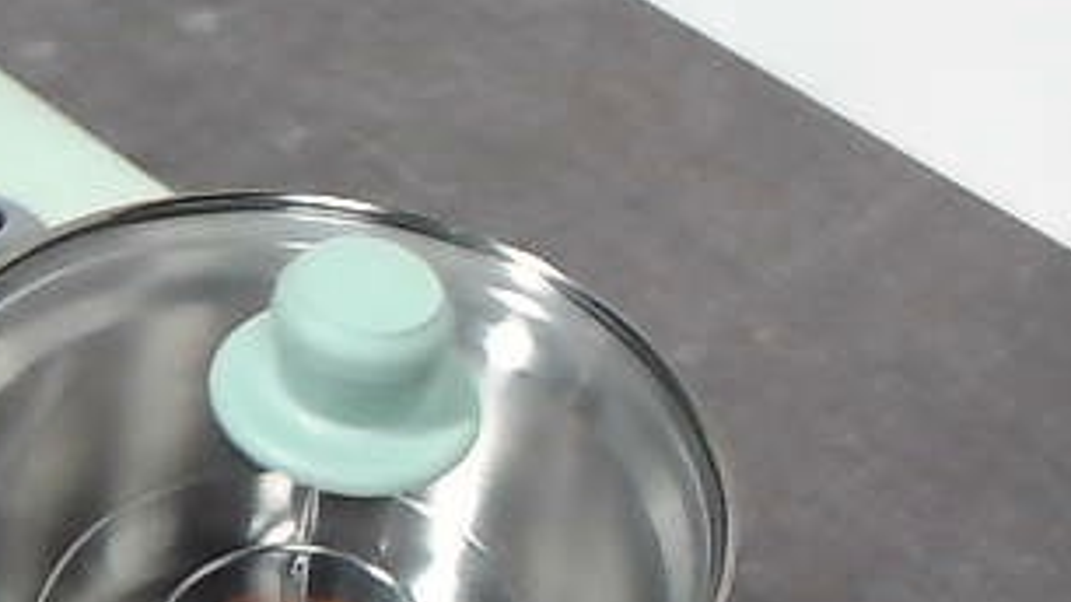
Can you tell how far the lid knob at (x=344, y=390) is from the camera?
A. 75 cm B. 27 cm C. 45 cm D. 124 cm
B. 27 cm
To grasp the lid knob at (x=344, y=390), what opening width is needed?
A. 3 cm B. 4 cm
B. 4 cm
